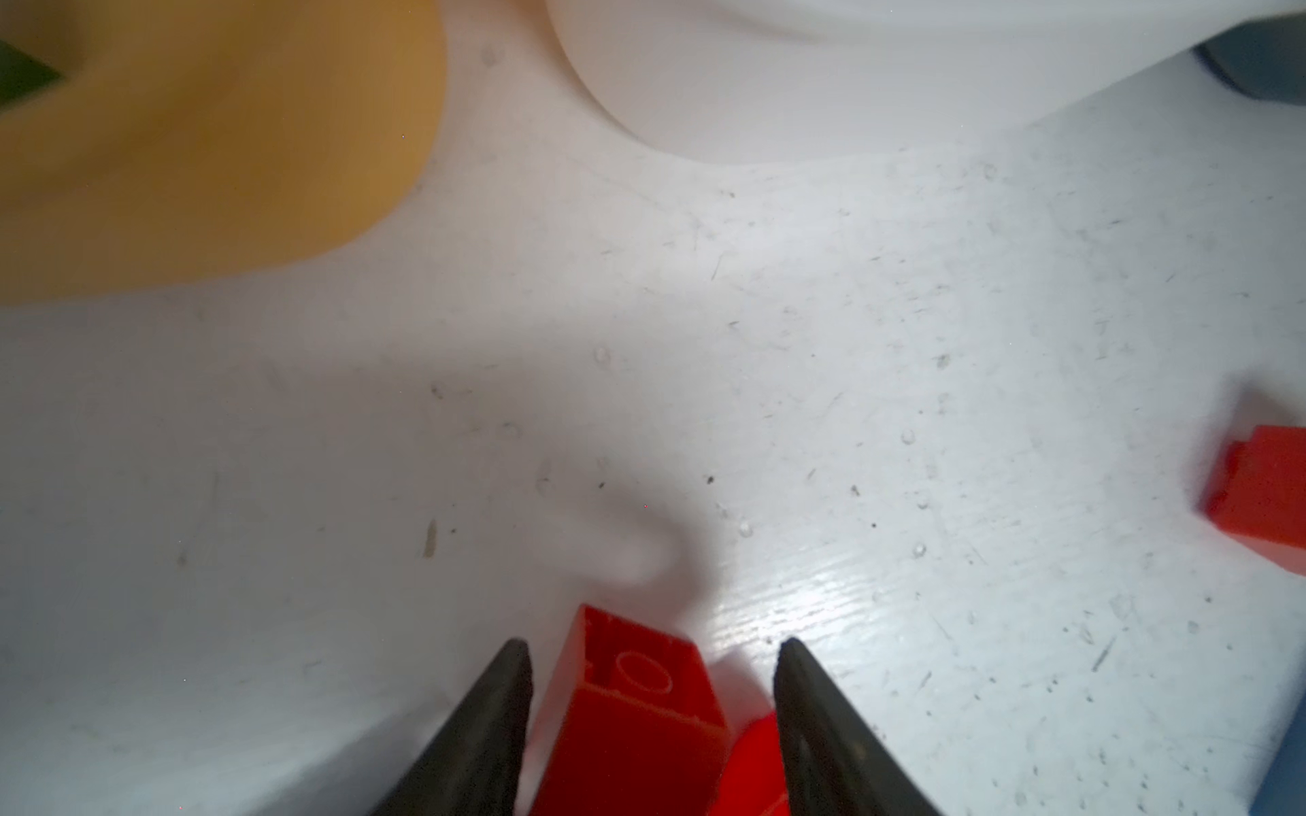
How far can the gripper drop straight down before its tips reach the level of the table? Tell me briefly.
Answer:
I'd estimate 2.0 centimeters.
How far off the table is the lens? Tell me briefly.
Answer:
The camera is at 11.2 centimeters.
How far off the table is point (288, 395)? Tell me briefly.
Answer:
Its height is 0.0 centimeters.
